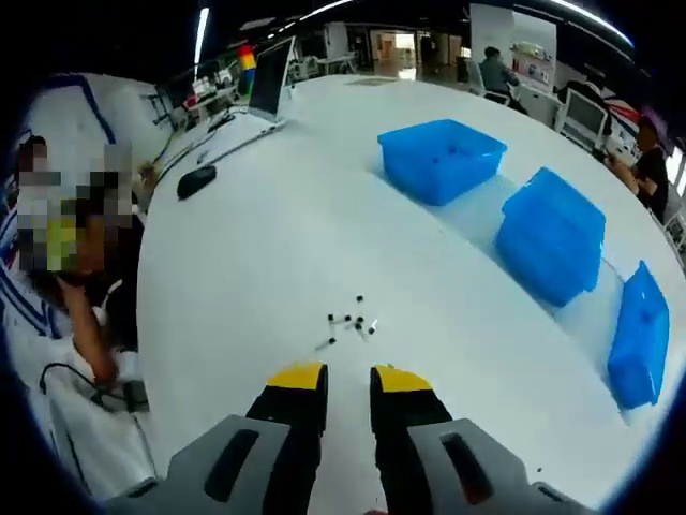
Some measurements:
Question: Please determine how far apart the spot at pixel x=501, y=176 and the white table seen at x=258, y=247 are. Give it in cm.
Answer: It comes to 36.8 centimetres.

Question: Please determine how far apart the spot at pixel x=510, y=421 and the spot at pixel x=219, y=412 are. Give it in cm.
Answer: It comes to 24.4 centimetres.

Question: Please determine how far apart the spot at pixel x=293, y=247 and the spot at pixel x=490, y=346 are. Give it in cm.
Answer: It comes to 21.7 centimetres.

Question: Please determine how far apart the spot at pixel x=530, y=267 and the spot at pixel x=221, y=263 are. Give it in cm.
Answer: It comes to 33.9 centimetres.

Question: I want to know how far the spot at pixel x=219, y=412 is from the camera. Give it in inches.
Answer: 5.6 inches.

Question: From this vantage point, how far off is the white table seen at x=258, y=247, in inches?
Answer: It's about 9.8 inches away.

